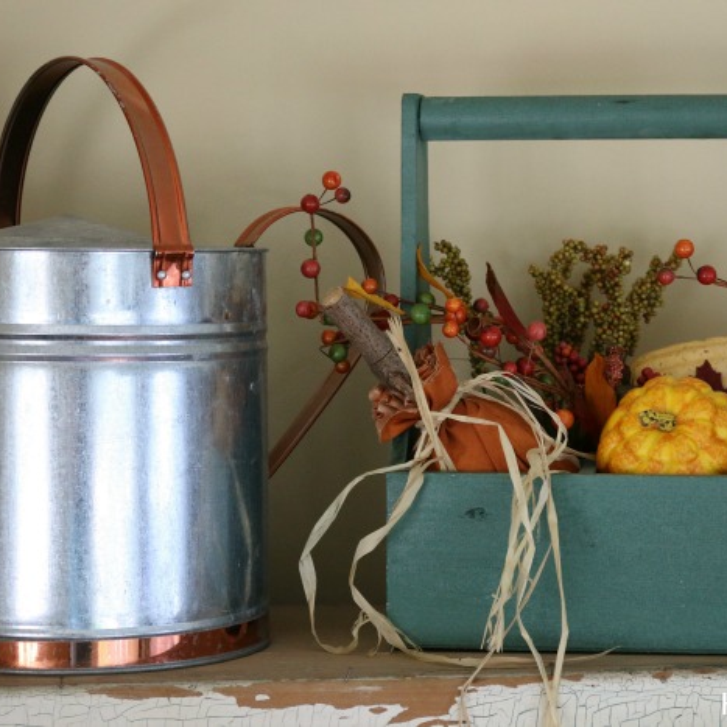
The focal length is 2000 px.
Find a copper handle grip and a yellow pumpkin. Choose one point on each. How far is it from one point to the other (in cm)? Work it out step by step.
Copper handle grip: pixel (147, 148), depth ≈ 117.8 cm
Yellow pumpkin: pixel (676, 431), depth ≈ 119.4 cm
Gap across the image ≈ 35.5 cm
Depth gap = 119.4 - 117.8 = 1.6 cm
Straight-line distance = √(gap across the image² + depth gap²) = √(35.5² + 1.6²) = 35.5 cm
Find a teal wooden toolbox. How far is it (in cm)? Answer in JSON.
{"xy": [691, 522], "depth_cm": 117.8}
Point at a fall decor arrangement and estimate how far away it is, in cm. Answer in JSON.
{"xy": [682, 383], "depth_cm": 120.8}
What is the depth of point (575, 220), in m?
1.466
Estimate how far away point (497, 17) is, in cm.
146.0
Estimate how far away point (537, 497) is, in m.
1.191
